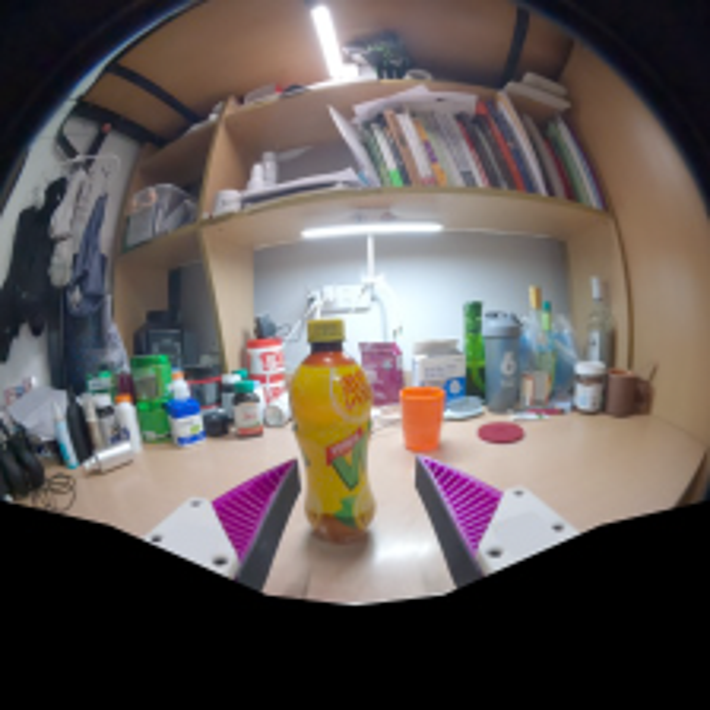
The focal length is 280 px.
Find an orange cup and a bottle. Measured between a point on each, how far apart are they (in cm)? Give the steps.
Orange cup: at (423, 413), depth ≈ 40.9 cm
Bottle: at (331, 429), depth ≈ 19.8 cm
Offset across the image ≈ 12.6 cm
Depth offset = 40.9 - 19.8 = 21.1 cm
Straight-line distance = sqrt(offset across the image^2 + depth offset^2) = sqrt(12.6^2 + 21.1^2) = 24.6 cm
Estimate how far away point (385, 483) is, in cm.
33.3
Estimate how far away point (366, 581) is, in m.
0.167
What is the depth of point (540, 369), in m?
0.500
